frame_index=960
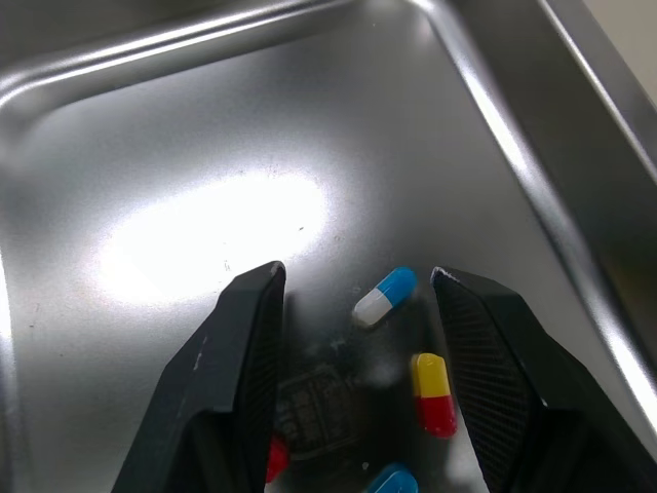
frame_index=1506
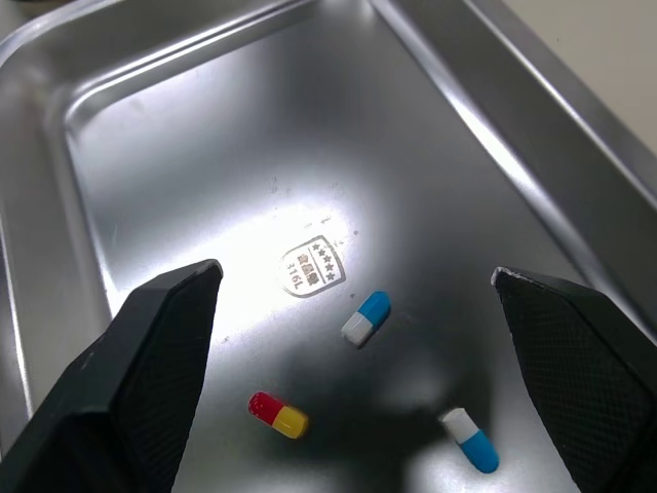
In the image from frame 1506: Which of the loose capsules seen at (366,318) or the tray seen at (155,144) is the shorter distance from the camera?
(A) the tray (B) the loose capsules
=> B
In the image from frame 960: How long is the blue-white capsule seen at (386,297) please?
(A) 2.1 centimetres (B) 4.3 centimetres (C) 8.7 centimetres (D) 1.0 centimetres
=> A
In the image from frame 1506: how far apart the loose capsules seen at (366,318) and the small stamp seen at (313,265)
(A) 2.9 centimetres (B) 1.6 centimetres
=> A
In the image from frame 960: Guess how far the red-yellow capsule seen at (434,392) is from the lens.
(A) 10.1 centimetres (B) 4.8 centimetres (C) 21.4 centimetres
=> A
